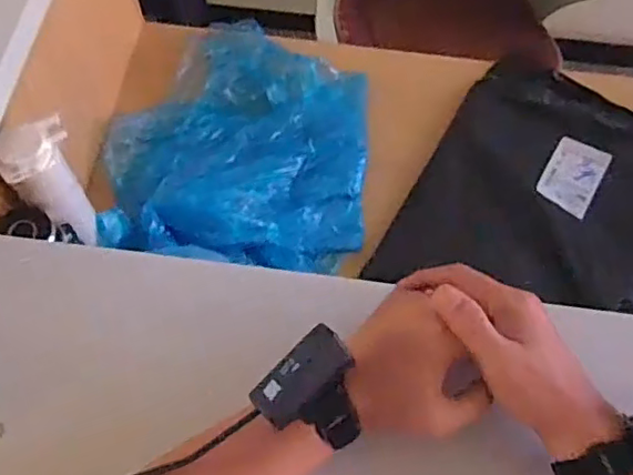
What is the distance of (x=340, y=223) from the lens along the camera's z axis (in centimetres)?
92.1

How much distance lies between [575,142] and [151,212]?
0.626 meters

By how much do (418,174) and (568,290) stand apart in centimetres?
28.0

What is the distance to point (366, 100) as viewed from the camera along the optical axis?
100.9cm

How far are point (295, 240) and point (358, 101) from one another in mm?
256

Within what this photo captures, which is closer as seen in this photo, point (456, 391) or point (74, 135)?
point (456, 391)

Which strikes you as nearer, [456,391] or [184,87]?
[456,391]

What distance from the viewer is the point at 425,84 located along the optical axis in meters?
1.041

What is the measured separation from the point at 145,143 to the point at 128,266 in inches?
17.57

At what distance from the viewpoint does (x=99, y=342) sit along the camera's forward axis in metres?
0.535

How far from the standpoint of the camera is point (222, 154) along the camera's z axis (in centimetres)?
92.5

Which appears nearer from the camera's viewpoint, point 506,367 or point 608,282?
point 506,367

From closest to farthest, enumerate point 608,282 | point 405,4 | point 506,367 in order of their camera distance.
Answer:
point 506,367 < point 608,282 < point 405,4

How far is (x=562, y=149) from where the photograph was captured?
3.189 ft

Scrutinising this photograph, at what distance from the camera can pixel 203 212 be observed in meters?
0.876

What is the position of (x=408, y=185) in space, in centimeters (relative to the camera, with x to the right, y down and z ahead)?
(13.9, -7.6, 98.5)

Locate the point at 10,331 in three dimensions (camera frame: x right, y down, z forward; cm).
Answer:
(-25.1, 7.7, 52.1)

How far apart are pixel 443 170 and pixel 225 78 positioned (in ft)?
1.193

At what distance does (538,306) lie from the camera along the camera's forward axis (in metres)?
0.457

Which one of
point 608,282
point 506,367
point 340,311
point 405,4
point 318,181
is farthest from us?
point 405,4

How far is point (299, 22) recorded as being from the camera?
1.581 meters

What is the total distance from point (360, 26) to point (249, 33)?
1.825 ft

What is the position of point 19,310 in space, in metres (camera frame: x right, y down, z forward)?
(-0.246, 0.061, 0.528)
